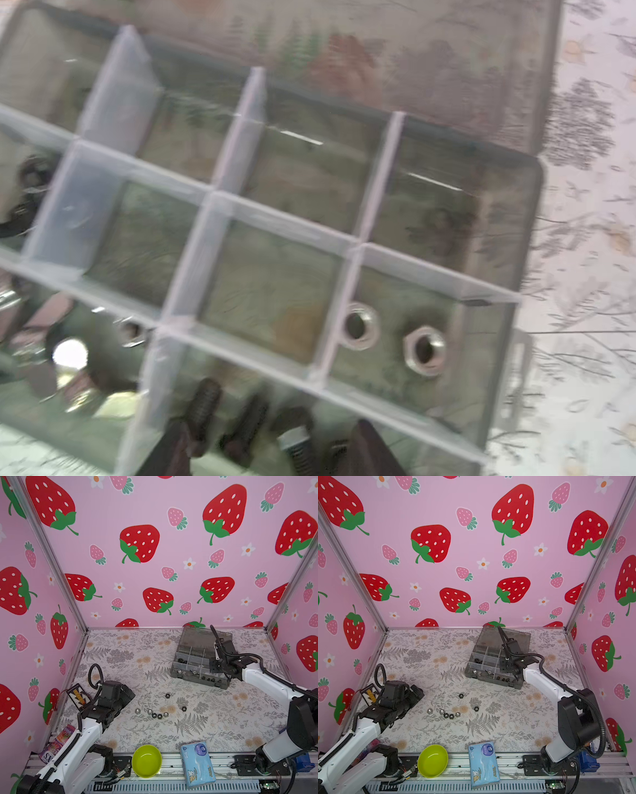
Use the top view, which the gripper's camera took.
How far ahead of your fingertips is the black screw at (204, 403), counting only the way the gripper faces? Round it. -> 3 inches
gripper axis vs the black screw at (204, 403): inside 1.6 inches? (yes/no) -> no
